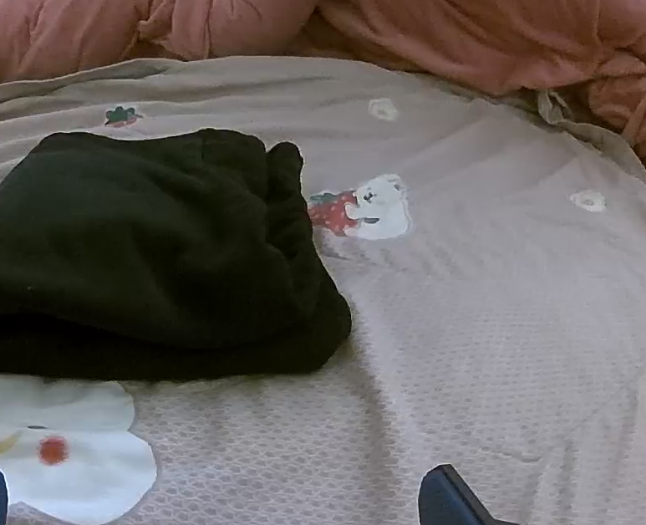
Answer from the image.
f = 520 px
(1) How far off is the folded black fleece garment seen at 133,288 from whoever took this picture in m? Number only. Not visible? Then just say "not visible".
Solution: 0.209
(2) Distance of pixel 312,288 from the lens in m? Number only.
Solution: 0.229
